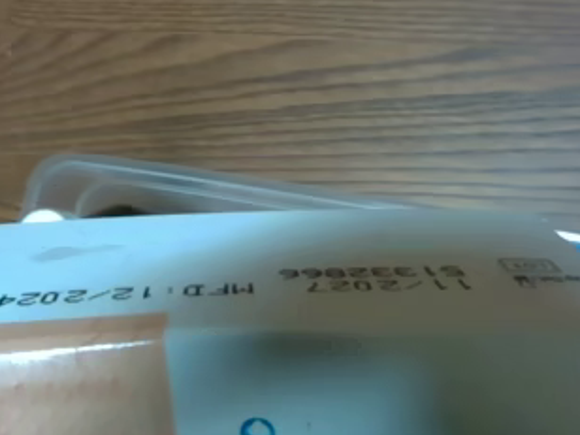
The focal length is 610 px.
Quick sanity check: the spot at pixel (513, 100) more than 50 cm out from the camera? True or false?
False
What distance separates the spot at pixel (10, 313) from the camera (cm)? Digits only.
6
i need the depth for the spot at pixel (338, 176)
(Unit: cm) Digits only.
35
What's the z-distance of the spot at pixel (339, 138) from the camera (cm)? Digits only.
36
